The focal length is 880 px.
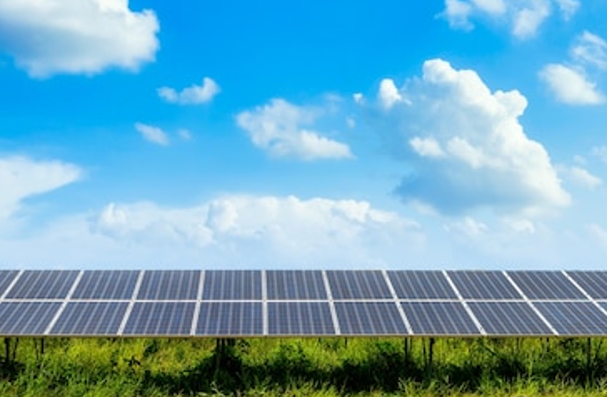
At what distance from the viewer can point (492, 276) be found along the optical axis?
71.0 ft

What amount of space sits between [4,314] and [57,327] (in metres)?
1.53

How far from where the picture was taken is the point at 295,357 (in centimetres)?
1850

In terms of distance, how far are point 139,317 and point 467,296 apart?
7.36m

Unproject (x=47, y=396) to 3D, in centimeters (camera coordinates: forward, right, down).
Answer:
(1639, -483, 373)

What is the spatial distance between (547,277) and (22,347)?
1278cm

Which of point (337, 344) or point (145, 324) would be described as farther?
point (337, 344)

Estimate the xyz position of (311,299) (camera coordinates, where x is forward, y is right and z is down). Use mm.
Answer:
(19250, 162, 2223)

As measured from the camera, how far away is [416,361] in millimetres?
18506

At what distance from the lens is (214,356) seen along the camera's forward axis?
18.0 metres

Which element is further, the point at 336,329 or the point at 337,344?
the point at 337,344

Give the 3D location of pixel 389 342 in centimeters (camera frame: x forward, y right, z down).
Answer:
(1975, 193, 325)

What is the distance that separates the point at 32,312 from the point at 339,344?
7128mm

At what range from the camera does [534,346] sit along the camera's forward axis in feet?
67.4

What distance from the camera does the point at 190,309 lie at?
1828 centimetres

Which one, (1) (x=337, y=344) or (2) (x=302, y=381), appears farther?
(1) (x=337, y=344)

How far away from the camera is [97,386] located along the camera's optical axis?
54.6ft

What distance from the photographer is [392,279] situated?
2098 cm

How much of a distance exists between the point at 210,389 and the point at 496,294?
23.4ft

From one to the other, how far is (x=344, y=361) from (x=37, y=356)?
665 centimetres

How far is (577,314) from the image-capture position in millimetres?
18713
